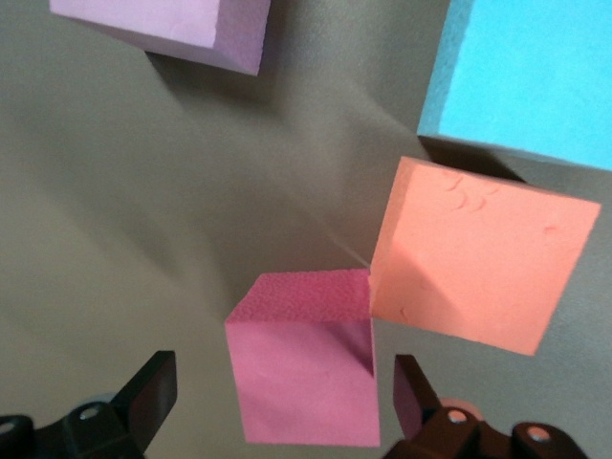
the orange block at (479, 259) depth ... 5.1 inches
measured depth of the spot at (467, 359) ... 8.0 inches
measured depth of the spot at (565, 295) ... 7.3 inches
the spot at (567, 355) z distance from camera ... 7.6 inches
